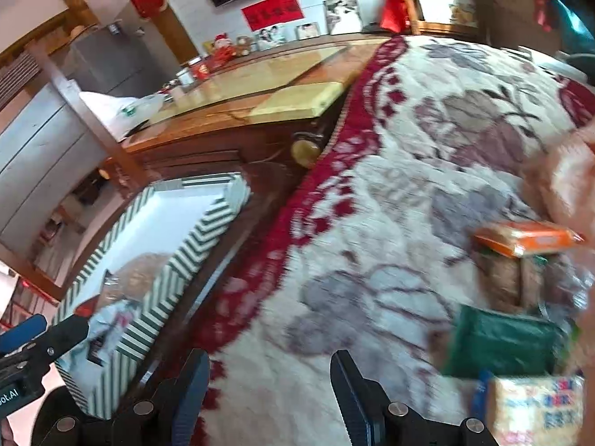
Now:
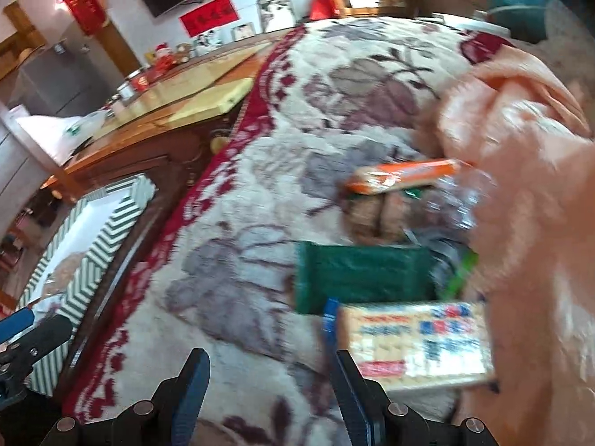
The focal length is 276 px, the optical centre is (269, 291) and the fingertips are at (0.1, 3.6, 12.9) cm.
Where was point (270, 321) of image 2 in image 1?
[420, 383]
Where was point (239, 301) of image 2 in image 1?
[384, 356]
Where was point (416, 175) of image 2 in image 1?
[544, 243]
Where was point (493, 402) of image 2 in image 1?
out of view
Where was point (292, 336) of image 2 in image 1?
[439, 401]
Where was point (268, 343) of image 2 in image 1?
[414, 405]
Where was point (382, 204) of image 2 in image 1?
[520, 270]
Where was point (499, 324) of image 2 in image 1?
[588, 398]
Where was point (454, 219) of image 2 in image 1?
[576, 299]
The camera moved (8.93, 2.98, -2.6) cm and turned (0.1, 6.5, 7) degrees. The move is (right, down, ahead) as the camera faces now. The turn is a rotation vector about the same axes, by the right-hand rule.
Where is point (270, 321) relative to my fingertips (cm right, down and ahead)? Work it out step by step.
Match in image 1: (420, 383)
Lens distortion: too large to triangulate
Depth ≈ 19.6 cm
Right of the camera = (x − centre x) × depth / focal length = (270 − 269) × 19.6 / 276 = 0.1 cm
Down from the camera = (y − centre y) × depth / focal length = (321 − 291) × 19.6 / 276 = 2.1 cm
From the fingertips = (right, down, depth) − fingertips = (0.1, 2.1, 19.6) − (0.1, 3.6, 12.9) = (0.0, -1.5, 6.7) cm
Between the fingers? no
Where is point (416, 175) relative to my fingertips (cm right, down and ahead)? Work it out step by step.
Match in image 1: (544, 243)
Lens distortion: too large to triangulate
Depth ≈ 19.1 cm
Right of the camera ≈ 12.3 cm
Down from the camera ≈ -9.7 cm
From the fingertips = (right, down, depth) − fingertips = (12.3, -9.7, 19.1) − (0.1, 3.6, 12.9) = (12.2, -13.3, 6.2) cm
Between the fingers? no
